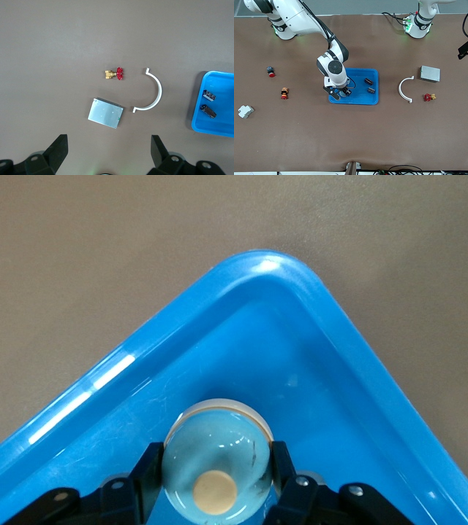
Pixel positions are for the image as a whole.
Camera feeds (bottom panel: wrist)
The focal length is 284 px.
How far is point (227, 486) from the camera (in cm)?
12.5
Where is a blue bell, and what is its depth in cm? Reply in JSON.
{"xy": [217, 465], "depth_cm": 12.9}
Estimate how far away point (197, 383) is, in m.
0.179
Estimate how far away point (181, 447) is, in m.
0.136
